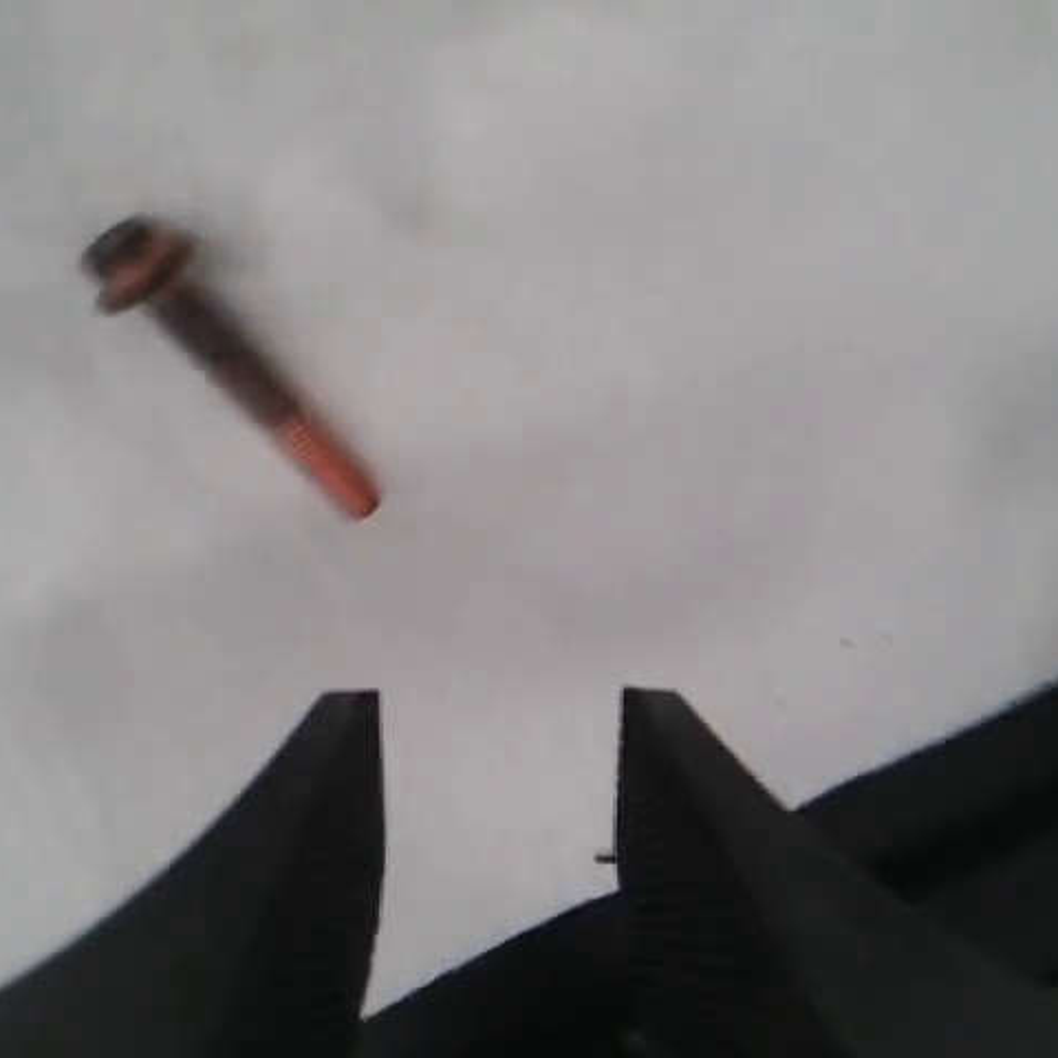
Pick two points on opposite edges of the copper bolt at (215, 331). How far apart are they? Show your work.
True span ~ 6.4 cm
Opposite edges: (101, 234), (358, 452)
Span in the image = sqrt((358 - 101)**2 + (452 - 234)**2) = 337 px
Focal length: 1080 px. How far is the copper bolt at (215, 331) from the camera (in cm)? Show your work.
Depth = focal length * true span / span in the image = 1080 * 6.4 / 337 = 20.5 cm
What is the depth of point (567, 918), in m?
0.285
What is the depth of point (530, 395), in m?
0.230
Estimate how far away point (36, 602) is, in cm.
20.8
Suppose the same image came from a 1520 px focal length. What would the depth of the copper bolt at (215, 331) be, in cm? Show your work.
Depth = focal length * true span / span in the image = 1520 * 6.4 / 337 = 28.9 cm
